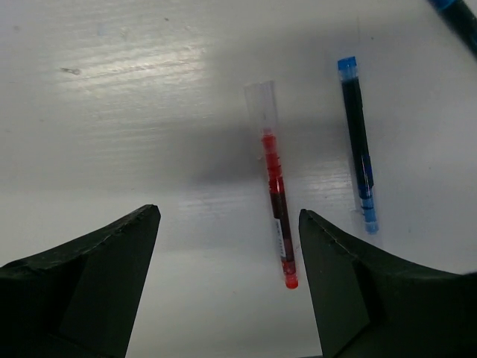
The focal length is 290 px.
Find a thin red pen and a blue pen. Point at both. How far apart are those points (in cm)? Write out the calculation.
Thin red pen: at (276, 195), depth ≈ 18.5 cm
Blue pen: at (358, 149), depth ≈ 17.4 cm
Gap across the image ≈ 5.6 cm
Depth gap = 18.5 - 17.4 = 1.1 cm
Distance = √(gap across the image² + depth gap²) = √(5.6² + 1.1²) = 5.7 cm
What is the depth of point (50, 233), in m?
0.193
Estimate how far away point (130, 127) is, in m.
0.171
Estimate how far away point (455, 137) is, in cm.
17.8
